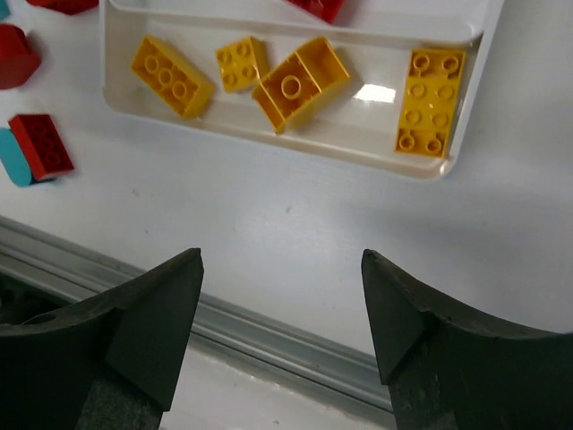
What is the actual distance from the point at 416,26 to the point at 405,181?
3.98 inches

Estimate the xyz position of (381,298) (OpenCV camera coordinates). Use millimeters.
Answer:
(29, 29, 117)

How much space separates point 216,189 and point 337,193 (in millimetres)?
110

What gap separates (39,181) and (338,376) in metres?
0.366

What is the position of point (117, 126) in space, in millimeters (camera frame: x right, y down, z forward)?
(-170, -83, 336)

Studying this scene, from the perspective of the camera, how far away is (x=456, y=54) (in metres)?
0.201

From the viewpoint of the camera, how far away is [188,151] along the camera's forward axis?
0.314m

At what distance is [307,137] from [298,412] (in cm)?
26.4

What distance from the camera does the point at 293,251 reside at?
11.88 inches

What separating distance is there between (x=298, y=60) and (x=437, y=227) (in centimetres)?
15.0

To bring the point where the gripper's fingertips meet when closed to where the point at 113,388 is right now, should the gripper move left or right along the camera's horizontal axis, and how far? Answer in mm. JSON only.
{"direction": "left", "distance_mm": 35}

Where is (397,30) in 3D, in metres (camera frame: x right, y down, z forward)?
(0.067, -0.118, 0.227)

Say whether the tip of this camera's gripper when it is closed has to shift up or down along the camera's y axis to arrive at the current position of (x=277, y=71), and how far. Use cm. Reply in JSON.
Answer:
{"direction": "up", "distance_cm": 10.8}

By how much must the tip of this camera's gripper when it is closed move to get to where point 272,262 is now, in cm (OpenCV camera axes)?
(-1.3, 2.6, 16.3)

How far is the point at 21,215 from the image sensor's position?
42.8 cm

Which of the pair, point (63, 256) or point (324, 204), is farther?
point (63, 256)

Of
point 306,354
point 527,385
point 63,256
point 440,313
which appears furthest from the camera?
point 63,256

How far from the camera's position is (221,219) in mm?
320

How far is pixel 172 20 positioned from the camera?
0.912 ft

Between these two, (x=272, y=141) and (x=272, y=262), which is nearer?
(x=272, y=141)

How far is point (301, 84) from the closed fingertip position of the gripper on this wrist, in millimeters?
123

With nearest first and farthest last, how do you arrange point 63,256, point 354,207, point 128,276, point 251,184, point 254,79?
1. point 254,79
2. point 354,207
3. point 251,184
4. point 128,276
5. point 63,256

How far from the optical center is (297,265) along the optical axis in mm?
303

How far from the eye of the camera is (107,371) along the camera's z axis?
0.249 feet

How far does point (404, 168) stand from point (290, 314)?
0.544 feet

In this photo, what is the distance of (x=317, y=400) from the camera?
333 mm

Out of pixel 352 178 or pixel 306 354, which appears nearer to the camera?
pixel 352 178
